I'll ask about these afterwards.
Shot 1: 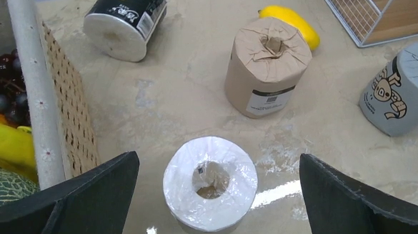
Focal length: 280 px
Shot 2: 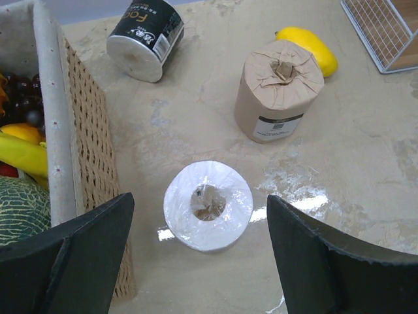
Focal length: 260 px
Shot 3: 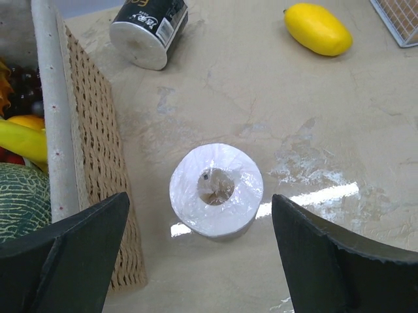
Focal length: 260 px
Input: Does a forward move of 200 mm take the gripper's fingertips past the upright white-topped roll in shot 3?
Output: yes
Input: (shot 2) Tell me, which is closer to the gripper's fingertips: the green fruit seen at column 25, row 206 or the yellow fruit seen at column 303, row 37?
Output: the green fruit
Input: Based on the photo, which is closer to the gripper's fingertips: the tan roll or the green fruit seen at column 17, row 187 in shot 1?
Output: the green fruit
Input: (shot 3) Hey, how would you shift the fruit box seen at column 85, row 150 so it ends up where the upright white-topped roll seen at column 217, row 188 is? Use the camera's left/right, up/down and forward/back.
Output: right 142 mm, down 40 mm and back 8 mm
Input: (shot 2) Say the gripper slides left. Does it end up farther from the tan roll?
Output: yes
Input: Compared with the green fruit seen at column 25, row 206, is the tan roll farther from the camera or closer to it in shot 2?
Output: farther
